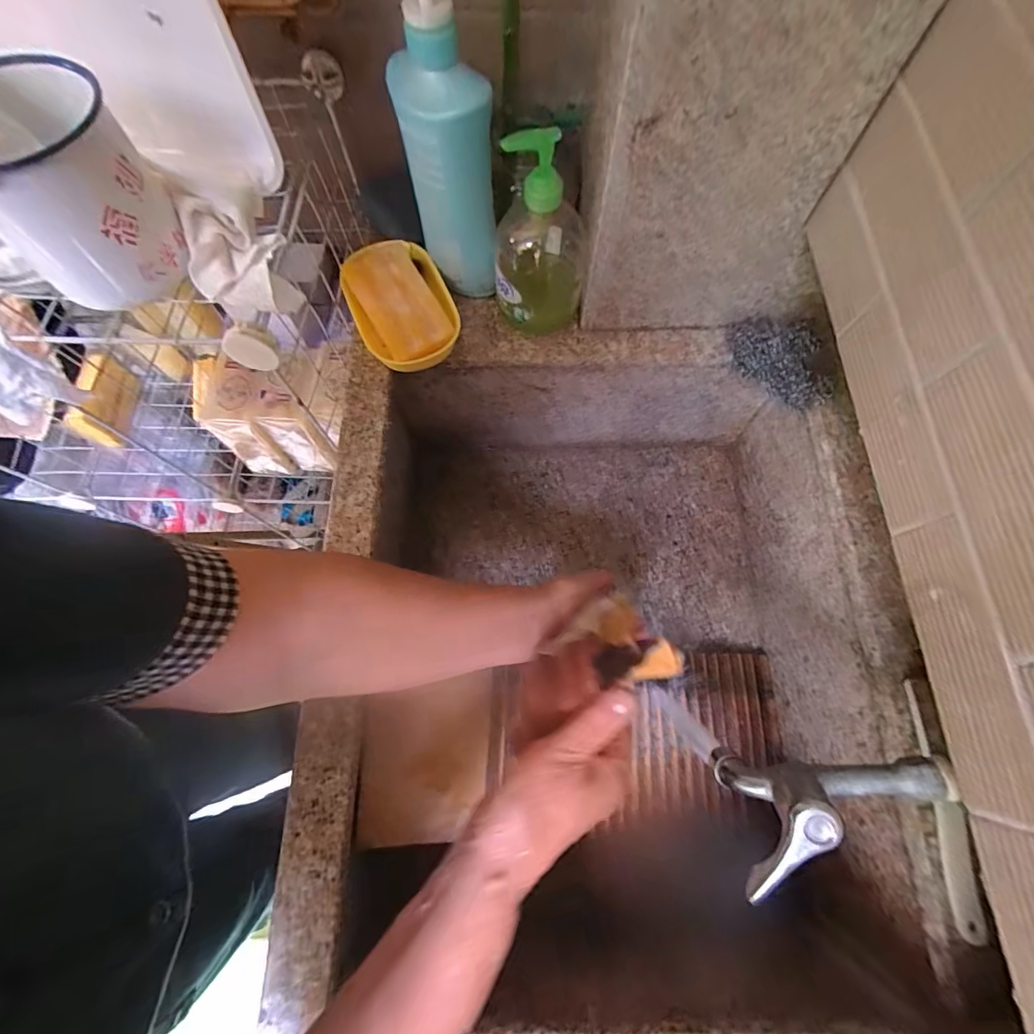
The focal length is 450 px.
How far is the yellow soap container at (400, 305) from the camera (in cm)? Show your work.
Edges: (373, 243), (430, 368)
Physical span ≈ 13.9 cm
Span in pixels = √((430 − 373)² + (368 − 243)²) = 137 px
Depth = focal length × physical span / span in pixels = 450 × 13.9 / 137 = 45.7 cm
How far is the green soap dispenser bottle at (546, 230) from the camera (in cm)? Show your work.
Edges: (541, 127), (541, 334)
Physical span ≈ 18.9 cm
Span in pixels = 334 − 127 = 207 px
Depth = focal length × physical span / span in pixels = 450 × 18.9 / 207 = 41.1 cm
